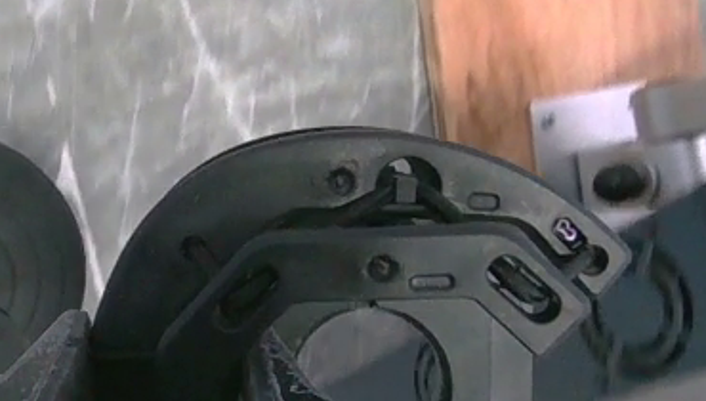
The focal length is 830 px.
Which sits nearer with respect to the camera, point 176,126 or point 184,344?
point 184,344

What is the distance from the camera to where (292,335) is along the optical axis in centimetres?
12.8

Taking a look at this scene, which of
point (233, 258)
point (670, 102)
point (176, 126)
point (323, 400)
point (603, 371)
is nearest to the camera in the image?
point (323, 400)

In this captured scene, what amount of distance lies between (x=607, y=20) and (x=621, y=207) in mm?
128

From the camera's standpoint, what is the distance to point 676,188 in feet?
1.549

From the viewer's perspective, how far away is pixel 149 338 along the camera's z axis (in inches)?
4.96

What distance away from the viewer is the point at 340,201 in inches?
5.09

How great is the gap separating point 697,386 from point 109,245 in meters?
0.241

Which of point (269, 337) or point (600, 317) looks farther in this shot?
point (600, 317)

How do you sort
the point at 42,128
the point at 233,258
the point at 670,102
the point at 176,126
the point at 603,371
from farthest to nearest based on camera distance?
1. the point at 670,102
2. the point at 176,126
3. the point at 42,128
4. the point at 603,371
5. the point at 233,258

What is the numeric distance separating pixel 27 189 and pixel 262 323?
0.215m

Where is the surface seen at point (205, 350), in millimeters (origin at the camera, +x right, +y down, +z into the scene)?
(-23, 23, 123)

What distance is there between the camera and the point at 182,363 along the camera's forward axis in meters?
0.122

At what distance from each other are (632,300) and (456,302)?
4.71 inches

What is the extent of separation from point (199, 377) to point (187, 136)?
27.5 centimetres

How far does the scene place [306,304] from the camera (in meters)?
0.127

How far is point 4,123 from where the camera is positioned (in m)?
0.335

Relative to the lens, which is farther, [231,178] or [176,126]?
[176,126]

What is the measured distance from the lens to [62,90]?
0.350m

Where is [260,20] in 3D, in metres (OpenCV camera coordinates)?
(-0.047, -0.089, 0.409)

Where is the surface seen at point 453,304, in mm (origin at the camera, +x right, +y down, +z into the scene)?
(15, 16, 133)

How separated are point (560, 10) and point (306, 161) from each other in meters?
0.416

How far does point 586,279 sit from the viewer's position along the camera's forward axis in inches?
5.32
